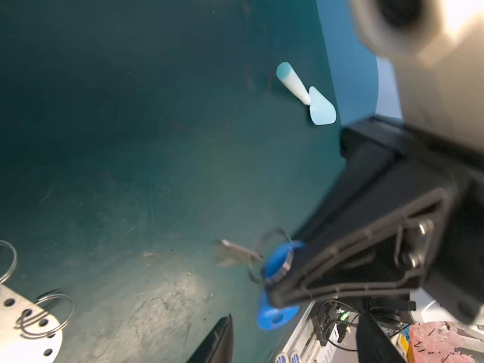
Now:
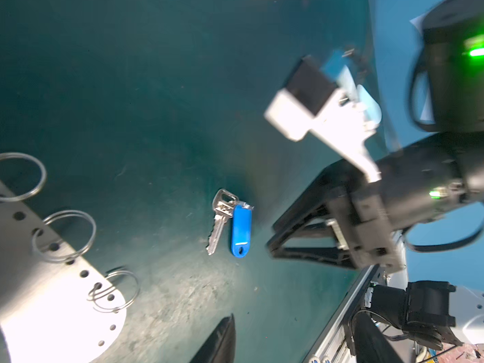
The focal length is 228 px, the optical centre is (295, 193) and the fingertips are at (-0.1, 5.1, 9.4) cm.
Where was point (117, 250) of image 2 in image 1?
[48, 274]
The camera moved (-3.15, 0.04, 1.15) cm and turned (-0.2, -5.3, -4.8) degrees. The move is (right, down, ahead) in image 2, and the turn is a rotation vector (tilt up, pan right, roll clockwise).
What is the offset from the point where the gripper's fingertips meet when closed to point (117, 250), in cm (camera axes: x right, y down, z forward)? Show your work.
Match in image 1: (48, 274)
Lens distortion: small
Corrected for the turn = (48, 274) rotated by (0.2, 5.3, 4.8) degrees = (85, 248)
Parallax in x = 85 - 117 = -32 px
Pixels from centre = 85 - 295 = -210 px
Depth = (focal length · move right - pixels from centre · move ahead) / parallax = (228 · (-3.15) - (-210) · 1.15) / (-32) = (-718.2 - (-241.5)) / (-32) = -476.7 / (-32) = 14.9 cm
Right of the camera ≈ -11.6 cm
Down from the camera ≈ 3.4 cm
From the fingertips = (right, down, depth) - fingertips = (-11.6, 3.4, 14.9) - (-0.1, 5.1, 9.4) = (-11.5, -1.7, 5.5) cm
Between the fingers? no
